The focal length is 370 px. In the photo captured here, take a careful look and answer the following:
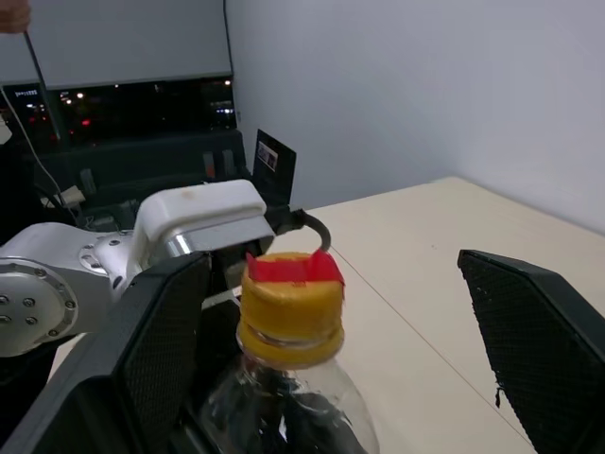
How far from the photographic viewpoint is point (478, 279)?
0.310 ft

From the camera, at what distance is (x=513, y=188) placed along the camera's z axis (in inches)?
28.53

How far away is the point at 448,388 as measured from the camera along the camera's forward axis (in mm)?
350

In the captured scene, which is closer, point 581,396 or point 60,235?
point 581,396

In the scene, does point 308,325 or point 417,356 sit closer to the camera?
point 308,325

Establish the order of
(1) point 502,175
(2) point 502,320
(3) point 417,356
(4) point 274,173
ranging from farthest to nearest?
(4) point 274,173
(1) point 502,175
(3) point 417,356
(2) point 502,320

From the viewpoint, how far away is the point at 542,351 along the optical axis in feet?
0.229

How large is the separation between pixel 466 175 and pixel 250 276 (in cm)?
82.7

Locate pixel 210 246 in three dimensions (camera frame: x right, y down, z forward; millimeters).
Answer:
(-29, 6, 125)

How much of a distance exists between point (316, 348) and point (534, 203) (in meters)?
0.733

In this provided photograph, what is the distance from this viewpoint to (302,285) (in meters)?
0.095

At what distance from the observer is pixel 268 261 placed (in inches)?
4.05

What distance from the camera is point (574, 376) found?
0.204 feet

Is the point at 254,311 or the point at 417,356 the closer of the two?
the point at 254,311

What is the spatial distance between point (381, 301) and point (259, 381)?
1.227 feet

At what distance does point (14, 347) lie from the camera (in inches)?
8.44

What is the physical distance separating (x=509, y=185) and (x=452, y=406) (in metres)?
0.541

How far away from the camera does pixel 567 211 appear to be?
635 millimetres

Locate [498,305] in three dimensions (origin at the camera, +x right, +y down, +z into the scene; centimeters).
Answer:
(4.5, 1.8, 8.5)

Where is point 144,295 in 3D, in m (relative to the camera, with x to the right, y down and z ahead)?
(-0.029, 0.013, 0.072)

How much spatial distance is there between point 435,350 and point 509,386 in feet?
1.117

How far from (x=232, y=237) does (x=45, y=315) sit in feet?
0.484

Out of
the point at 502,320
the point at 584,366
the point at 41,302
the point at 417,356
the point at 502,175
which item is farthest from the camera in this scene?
the point at 502,175
